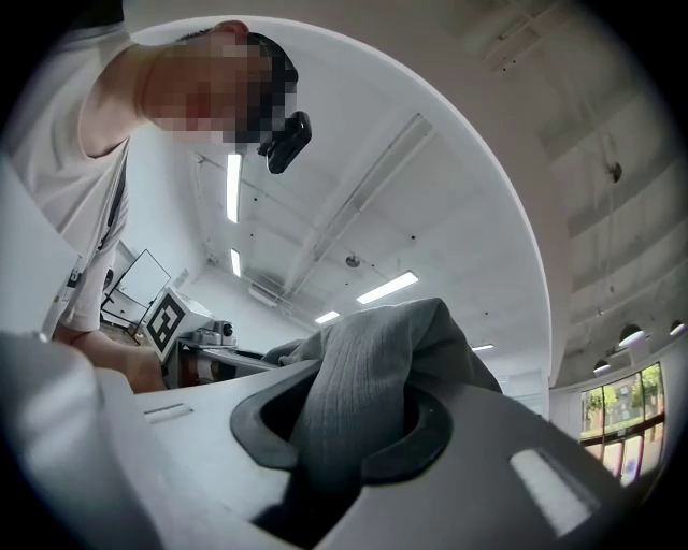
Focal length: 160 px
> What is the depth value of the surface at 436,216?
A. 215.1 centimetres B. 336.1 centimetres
A
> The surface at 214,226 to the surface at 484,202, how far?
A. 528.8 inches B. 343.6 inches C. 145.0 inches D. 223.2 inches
D
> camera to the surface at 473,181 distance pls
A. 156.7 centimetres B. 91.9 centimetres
A
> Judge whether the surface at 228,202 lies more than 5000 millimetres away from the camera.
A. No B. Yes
A
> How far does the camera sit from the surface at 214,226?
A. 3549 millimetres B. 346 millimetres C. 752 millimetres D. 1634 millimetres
A
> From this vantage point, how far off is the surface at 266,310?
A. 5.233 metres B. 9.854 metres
A
